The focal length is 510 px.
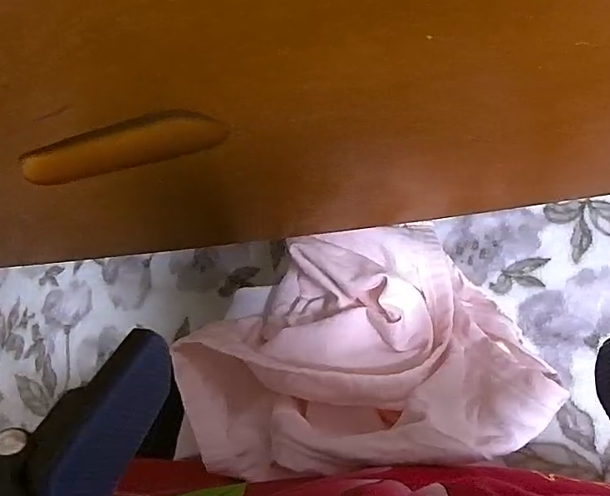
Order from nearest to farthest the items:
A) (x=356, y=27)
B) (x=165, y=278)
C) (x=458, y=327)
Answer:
(x=356, y=27), (x=458, y=327), (x=165, y=278)

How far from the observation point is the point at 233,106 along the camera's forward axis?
0.477ft

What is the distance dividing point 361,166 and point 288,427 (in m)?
0.106

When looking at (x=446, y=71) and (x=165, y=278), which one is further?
(x=165, y=278)

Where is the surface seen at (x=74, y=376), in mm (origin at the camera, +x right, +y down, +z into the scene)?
(-198, 113, 395)

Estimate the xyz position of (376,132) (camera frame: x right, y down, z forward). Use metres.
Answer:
(0.021, -0.035, 0.150)

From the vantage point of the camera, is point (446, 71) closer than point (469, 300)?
Yes

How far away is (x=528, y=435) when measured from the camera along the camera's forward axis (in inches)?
6.42

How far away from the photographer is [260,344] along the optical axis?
217 mm

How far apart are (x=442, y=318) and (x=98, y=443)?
0.142 metres

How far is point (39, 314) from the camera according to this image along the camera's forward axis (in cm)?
44.4

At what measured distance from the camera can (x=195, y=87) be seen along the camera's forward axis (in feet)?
0.457

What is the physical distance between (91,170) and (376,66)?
11.7 centimetres

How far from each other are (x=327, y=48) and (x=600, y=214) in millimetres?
245

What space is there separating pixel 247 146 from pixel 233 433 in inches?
4.75

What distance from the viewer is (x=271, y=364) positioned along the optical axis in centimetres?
20.4

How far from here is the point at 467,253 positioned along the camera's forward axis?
0.311 m

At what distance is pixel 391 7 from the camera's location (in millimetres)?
108

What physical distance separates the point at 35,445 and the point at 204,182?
123 mm

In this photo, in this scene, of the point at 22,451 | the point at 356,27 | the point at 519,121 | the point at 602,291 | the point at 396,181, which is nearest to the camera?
the point at 22,451

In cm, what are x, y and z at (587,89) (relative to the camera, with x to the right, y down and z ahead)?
(7.9, -4.3, 12.2)

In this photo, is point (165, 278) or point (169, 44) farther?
point (165, 278)

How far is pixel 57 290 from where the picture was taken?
0.447 metres
